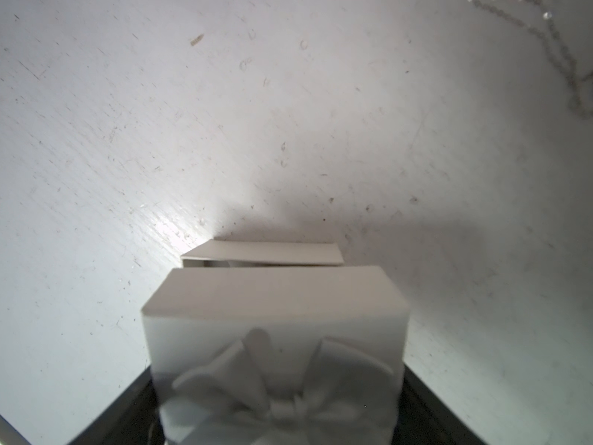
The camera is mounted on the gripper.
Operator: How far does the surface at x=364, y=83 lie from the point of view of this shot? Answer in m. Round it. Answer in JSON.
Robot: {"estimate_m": 0.12}
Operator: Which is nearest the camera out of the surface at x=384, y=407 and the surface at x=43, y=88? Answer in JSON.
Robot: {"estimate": "surface at x=384, y=407"}
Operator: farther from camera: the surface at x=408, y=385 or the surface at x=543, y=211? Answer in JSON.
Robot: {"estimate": "surface at x=543, y=211"}
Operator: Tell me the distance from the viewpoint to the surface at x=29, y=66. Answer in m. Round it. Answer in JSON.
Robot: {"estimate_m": 0.13}
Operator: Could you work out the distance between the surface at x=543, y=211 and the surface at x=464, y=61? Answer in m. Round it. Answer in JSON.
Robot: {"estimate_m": 0.08}
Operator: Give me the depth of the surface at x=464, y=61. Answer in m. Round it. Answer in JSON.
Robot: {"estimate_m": 0.12}
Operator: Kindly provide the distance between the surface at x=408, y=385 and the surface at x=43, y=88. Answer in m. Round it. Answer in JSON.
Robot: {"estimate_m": 0.22}
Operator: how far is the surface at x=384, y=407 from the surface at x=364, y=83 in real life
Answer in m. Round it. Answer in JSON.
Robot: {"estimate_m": 0.12}
